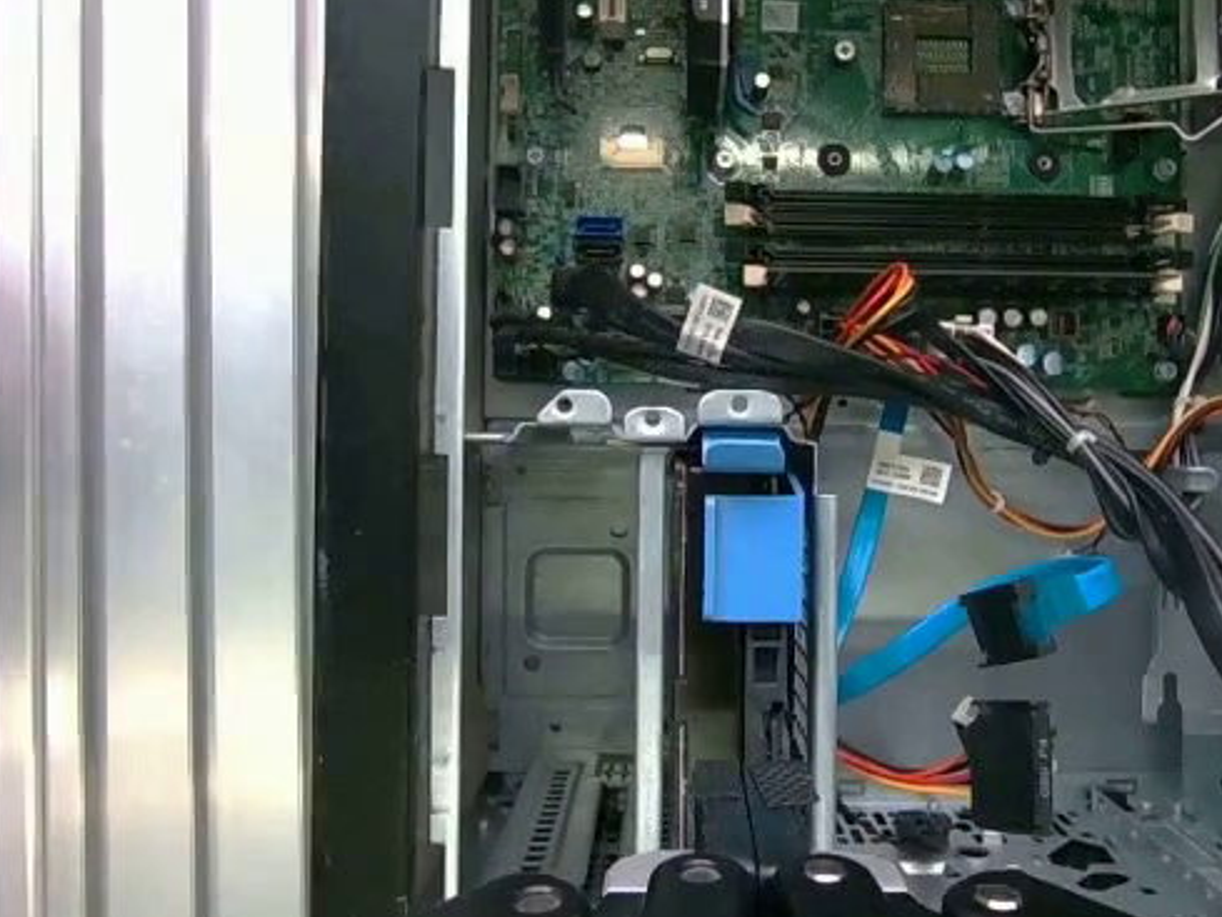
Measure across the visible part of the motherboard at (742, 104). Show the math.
Actual span ≈ 21.9 cm
Opposite edges: (493, 104), (1135, 104)
Span in pixels = 1135 - 493 = 642 px
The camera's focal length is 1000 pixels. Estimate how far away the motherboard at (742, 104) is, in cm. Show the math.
Depth = focal length · actual span / span in pixels = 1000 · 21.9 / 642 = 34.1 cm
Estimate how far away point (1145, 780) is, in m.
0.360
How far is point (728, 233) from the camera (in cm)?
34.6
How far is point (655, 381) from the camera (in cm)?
34.8
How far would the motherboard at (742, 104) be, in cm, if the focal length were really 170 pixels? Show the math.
Depth = focal length · actual span / span in pixels = 170 · 21.9 / 642 = 5.8 cm
